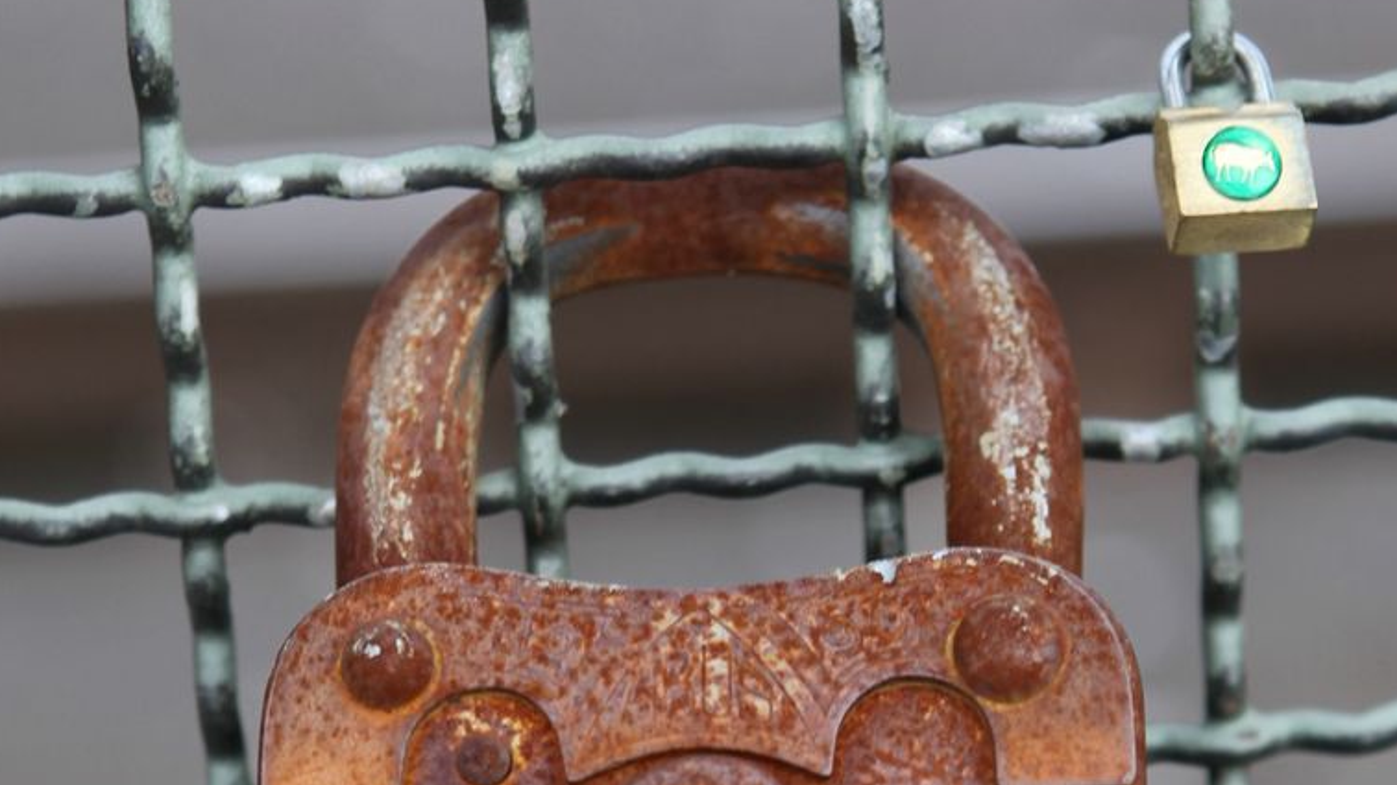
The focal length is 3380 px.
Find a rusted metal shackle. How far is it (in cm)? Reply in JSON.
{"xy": [712, 239], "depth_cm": 44.3}
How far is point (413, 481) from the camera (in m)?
0.421
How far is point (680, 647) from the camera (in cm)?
41.6
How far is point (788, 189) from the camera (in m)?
0.446
